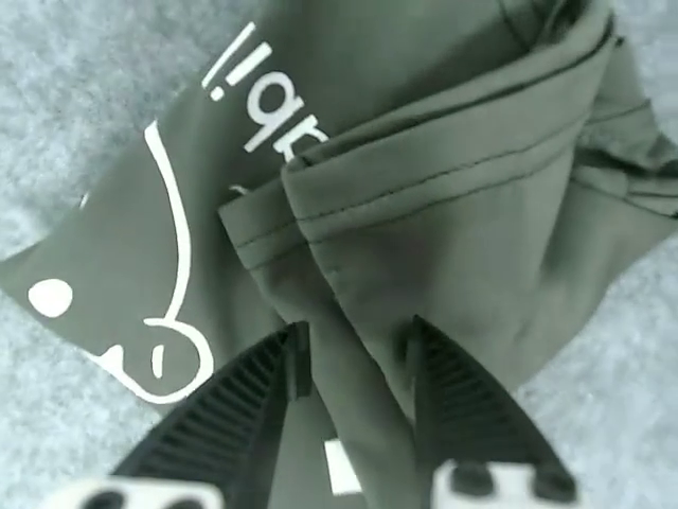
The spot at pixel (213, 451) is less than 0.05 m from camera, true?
no
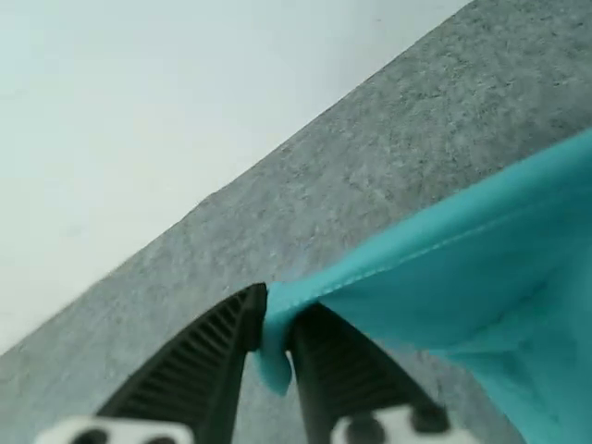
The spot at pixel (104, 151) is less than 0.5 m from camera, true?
yes
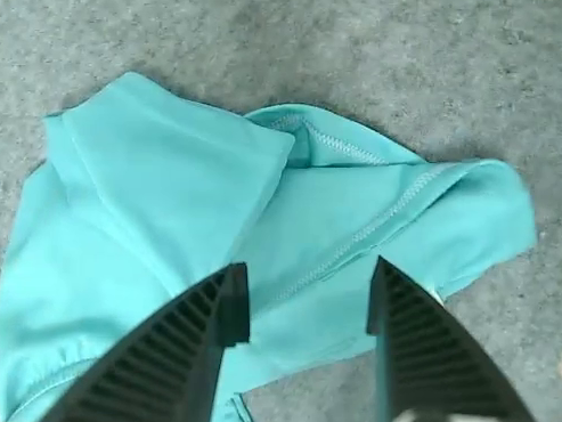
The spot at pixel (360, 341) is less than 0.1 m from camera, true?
no
